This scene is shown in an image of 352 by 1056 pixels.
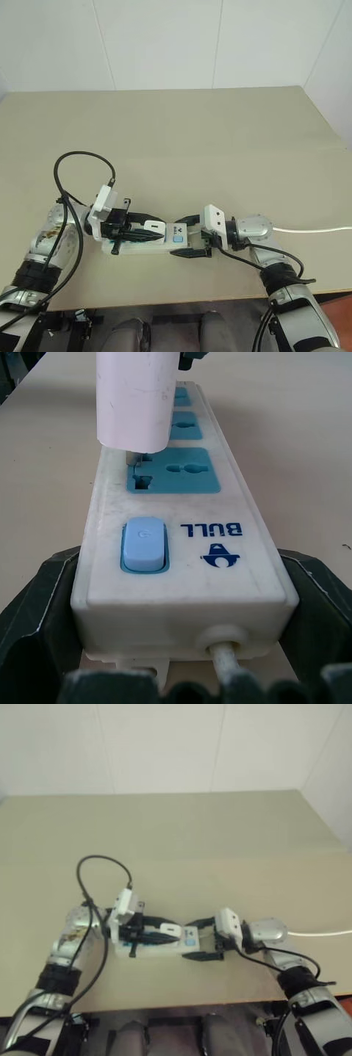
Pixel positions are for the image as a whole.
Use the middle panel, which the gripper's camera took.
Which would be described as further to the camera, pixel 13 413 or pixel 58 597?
pixel 13 413

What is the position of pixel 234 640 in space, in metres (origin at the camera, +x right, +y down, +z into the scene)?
(0.015, 0.028, 0.074)

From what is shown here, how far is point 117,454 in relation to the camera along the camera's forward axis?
113 mm

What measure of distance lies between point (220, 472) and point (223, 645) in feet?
0.20

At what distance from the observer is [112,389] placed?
7.2 centimetres

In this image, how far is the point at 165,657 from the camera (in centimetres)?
8.1

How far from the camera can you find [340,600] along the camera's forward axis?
0.212ft

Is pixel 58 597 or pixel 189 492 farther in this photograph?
pixel 189 492

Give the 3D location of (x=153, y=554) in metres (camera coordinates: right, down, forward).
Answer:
(-0.006, 0.006, 0.072)

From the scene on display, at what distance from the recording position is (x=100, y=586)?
66 millimetres

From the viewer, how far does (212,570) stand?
7.3 cm

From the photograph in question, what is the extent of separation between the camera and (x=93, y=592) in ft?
0.21

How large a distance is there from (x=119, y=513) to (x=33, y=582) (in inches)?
1.25

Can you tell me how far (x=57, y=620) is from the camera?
0.06 meters

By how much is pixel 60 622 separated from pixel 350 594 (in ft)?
0.21

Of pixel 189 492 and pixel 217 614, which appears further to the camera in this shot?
pixel 189 492

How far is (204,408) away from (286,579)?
0.12 m
